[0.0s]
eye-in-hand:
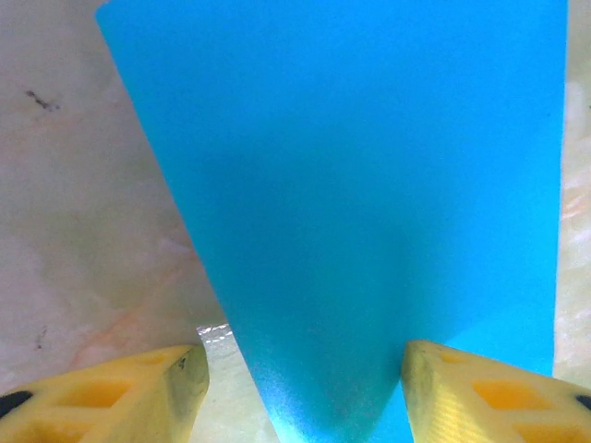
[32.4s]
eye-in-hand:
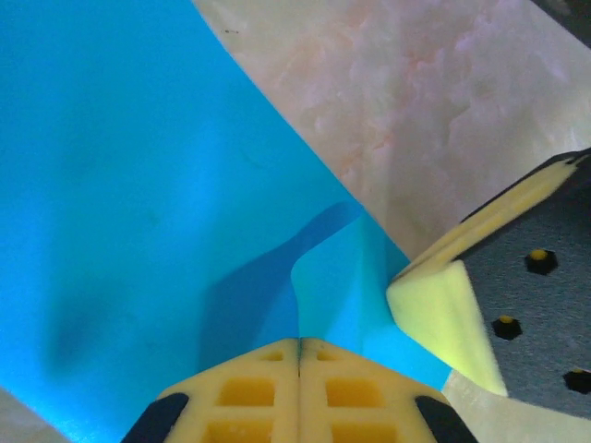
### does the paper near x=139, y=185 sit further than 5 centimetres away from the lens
yes

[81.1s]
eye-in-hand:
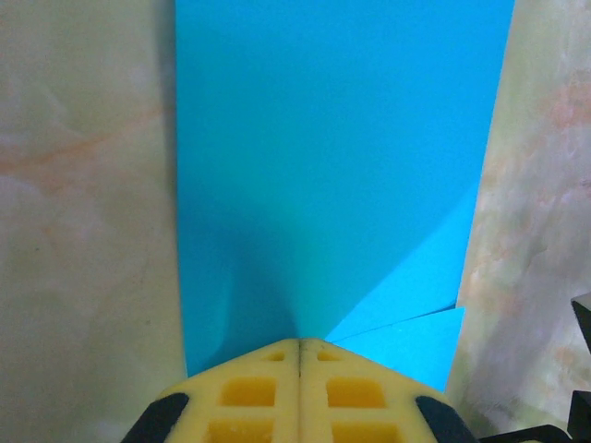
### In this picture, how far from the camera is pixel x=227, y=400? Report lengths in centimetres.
7.1 centimetres

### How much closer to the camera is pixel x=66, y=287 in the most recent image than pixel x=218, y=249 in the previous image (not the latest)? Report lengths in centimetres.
3.8 centimetres

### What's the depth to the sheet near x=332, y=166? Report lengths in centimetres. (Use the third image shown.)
9.0 centimetres

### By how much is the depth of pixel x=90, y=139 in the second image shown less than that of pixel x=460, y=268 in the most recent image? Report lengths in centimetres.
5.0 centimetres

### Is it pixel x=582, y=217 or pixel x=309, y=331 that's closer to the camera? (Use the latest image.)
pixel x=309, y=331

